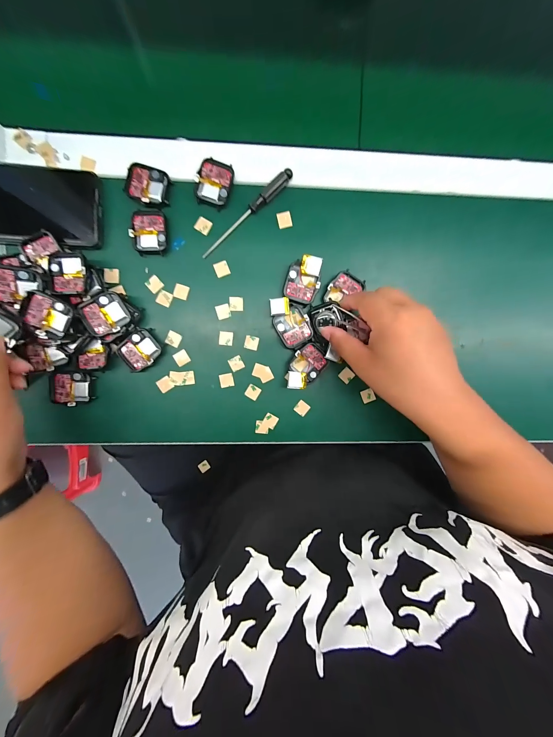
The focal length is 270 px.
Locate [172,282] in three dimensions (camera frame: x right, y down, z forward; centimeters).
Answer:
(-11.9, -9.9, 29.9)

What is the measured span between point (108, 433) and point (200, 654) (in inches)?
8.58

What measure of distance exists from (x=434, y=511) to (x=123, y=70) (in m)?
0.939

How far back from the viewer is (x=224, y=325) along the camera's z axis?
308mm

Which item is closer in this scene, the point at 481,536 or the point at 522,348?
the point at 481,536

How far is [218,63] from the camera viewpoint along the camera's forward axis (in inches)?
24.46

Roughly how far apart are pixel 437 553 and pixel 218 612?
17.0 cm

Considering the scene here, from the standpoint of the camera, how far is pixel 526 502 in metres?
0.234

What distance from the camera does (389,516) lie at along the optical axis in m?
0.258

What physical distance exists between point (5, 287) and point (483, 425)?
0.462 m

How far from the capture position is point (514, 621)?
6.45 inches

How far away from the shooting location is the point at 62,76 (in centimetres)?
47.6

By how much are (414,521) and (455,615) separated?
0.082 m

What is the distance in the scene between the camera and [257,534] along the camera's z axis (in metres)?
0.258

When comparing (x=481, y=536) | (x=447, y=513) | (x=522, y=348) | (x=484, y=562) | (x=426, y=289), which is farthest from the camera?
(x=426, y=289)

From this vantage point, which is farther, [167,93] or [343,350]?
[167,93]

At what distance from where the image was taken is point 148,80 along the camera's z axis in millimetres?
576

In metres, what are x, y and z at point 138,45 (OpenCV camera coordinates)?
(-0.289, -0.675, 0.536)

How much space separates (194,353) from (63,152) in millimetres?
255

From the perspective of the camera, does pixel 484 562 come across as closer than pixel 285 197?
Yes

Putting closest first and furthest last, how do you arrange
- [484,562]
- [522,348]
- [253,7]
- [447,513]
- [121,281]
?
[484,562]
[447,513]
[121,281]
[522,348]
[253,7]

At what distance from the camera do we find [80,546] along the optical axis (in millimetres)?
270

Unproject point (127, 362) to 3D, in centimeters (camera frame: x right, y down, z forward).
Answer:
(-16.7, -0.8, 29.5)
